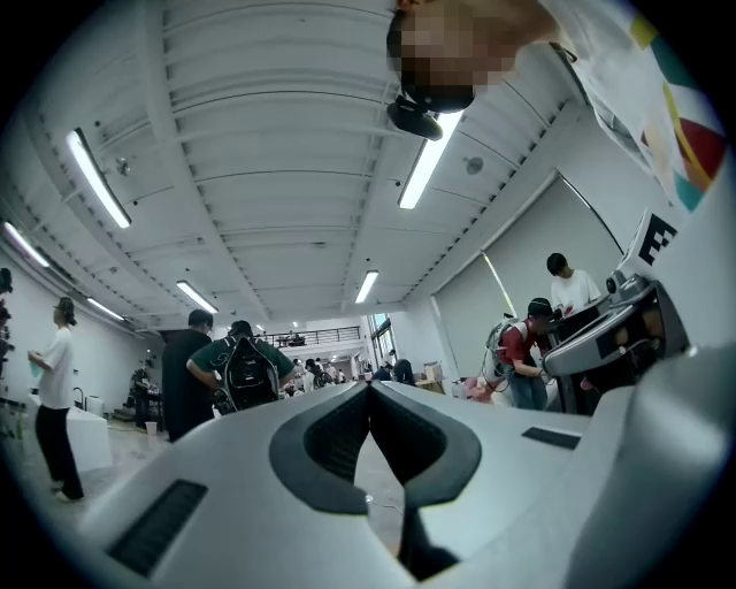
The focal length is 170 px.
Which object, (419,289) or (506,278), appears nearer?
(506,278)

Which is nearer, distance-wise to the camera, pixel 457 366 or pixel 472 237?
pixel 472 237

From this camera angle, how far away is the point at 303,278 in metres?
3.075

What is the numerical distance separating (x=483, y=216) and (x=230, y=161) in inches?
129.04

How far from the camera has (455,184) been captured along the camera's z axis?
1.804 metres

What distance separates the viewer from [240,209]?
1.558 meters

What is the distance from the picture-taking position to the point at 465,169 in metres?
1.617

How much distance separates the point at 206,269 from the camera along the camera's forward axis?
2167 millimetres

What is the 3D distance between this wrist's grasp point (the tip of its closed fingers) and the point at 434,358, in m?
4.161

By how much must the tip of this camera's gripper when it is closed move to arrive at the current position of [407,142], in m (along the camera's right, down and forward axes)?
(0.372, -1.508, 1.191)

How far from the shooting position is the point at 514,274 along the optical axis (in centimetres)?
218.3

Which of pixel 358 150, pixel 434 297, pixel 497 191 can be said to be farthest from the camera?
pixel 434 297

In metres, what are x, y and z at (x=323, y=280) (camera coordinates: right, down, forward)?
(-0.836, -0.304, 3.259)

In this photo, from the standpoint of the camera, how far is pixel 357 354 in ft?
16.254

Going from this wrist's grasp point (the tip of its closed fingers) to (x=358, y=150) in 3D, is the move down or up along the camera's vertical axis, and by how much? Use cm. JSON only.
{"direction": "up", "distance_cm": 140.1}

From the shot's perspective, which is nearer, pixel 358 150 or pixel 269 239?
pixel 358 150

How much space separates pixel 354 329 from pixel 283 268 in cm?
276.3

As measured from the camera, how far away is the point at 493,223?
2154mm

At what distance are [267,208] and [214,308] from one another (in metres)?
2.302

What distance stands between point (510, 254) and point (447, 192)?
55.10 inches

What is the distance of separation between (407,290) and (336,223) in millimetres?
2676

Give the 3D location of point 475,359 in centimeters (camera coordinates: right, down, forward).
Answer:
(206.5, 121.6, 290.2)

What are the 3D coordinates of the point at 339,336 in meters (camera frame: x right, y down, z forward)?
(-0.762, 1.124, 4.700)

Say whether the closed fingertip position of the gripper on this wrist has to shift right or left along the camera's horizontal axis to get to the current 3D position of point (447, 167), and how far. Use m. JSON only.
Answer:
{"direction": "right", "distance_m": 0.893}

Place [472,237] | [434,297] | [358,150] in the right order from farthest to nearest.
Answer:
[434,297] → [472,237] → [358,150]

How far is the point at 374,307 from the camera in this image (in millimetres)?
4495

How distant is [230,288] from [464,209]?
4163mm
